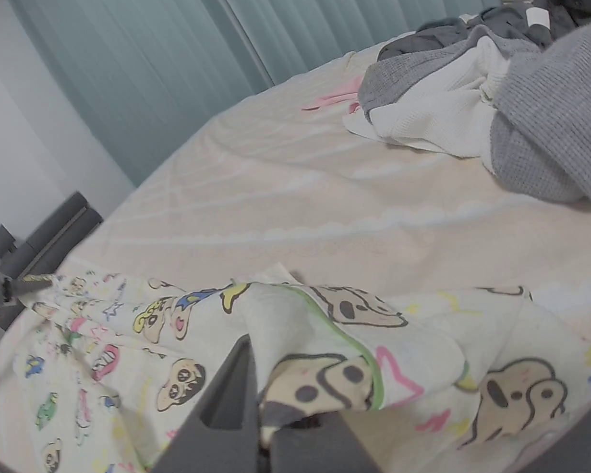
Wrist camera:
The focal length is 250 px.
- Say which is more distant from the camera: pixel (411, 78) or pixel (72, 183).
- pixel (72, 183)
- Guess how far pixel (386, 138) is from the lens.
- roughly 25 cm
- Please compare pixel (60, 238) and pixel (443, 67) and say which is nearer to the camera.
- pixel (443, 67)
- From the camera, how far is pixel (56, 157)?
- roughly 135 cm
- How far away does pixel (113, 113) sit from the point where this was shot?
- roughly 145 cm
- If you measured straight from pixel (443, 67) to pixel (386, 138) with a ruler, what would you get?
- roughly 9 cm
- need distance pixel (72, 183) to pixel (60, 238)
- roughly 49 cm
